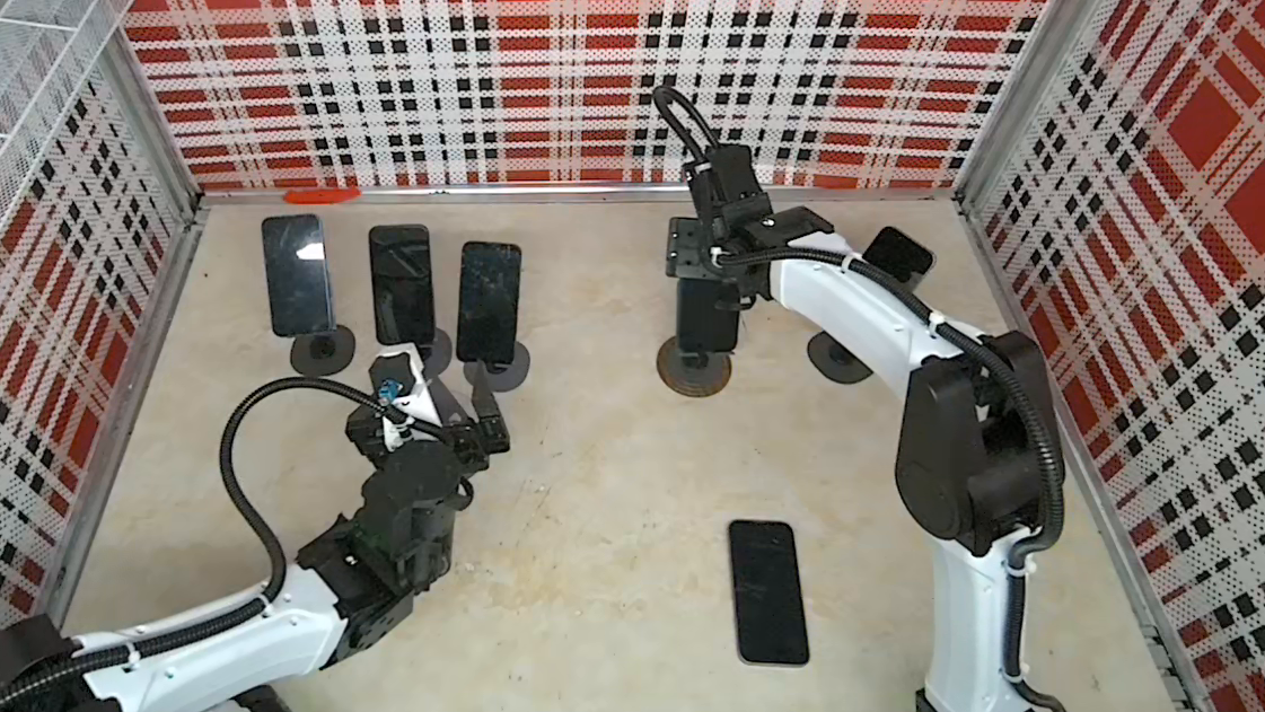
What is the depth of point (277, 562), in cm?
58.7
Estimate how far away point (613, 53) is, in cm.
110.8
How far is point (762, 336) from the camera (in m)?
1.05
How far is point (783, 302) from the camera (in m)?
0.70
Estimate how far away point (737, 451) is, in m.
0.97
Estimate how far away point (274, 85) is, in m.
1.13
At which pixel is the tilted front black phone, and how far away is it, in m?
(770, 614), 0.843 m
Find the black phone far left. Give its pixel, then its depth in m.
(287, 242), 0.992 m
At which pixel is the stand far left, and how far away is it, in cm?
(316, 353), 105.2 cm
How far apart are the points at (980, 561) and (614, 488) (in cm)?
43.3
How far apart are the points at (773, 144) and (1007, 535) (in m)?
0.77
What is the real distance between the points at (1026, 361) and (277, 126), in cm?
99.2
